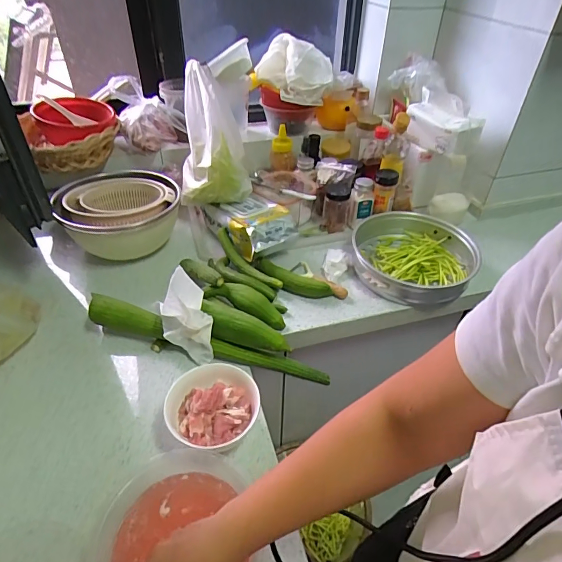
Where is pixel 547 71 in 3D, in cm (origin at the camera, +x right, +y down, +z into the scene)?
(53.5, -42.2, 82.0)

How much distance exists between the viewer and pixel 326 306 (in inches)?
31.26

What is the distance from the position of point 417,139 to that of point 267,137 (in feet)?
1.330

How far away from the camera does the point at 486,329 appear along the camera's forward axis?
26.6 cm

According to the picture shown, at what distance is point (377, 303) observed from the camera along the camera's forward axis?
2.656ft

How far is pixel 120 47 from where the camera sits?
40.01 inches

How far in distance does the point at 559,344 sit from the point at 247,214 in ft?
2.299

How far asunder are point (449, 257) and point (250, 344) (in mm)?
500

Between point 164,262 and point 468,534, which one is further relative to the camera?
point 164,262

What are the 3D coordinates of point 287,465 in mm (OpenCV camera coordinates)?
(6, 172, 381)

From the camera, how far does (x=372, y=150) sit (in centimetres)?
105.1

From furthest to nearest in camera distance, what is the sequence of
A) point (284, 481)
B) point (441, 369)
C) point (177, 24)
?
1. point (177, 24)
2. point (284, 481)
3. point (441, 369)

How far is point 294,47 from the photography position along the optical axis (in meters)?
1.053

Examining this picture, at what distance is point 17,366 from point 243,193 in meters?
0.515

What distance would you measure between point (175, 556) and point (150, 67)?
107.8 cm

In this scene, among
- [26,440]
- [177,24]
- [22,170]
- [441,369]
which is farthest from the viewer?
[177,24]

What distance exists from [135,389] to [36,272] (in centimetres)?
38.2

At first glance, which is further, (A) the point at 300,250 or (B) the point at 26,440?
(A) the point at 300,250

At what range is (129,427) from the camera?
1.946ft

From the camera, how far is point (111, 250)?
82.7 centimetres

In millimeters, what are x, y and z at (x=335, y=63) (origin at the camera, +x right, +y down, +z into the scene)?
(215, -855, 1605)

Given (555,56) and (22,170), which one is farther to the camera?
(555,56)

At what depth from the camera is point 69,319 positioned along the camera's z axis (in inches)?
29.09
